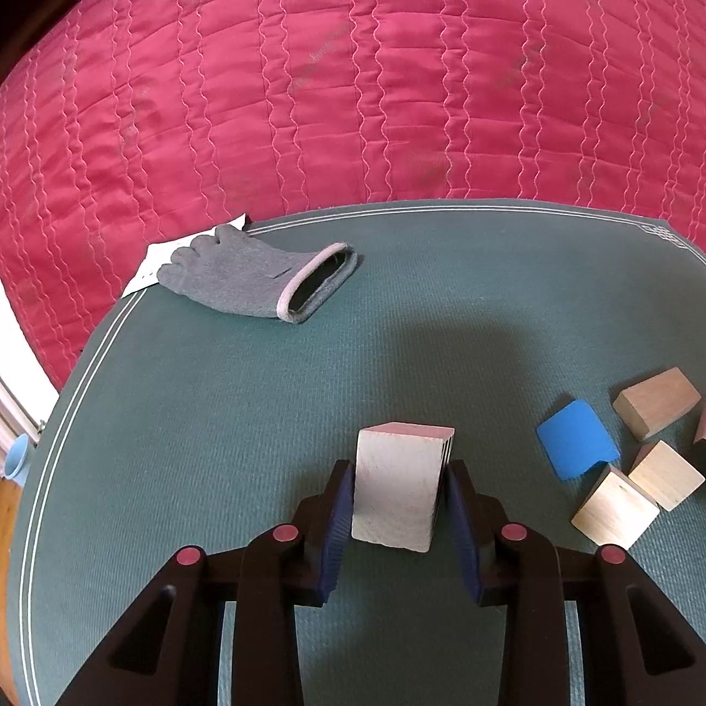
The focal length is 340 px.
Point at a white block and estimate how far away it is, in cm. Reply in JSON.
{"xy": [402, 459], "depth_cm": 11.2}
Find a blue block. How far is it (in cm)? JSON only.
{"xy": [577, 442], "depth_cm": 13.2}
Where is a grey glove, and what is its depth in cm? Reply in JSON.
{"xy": [230, 270], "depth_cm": 23.0}
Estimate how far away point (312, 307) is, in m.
0.214
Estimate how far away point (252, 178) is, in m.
0.312
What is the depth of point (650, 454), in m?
0.112
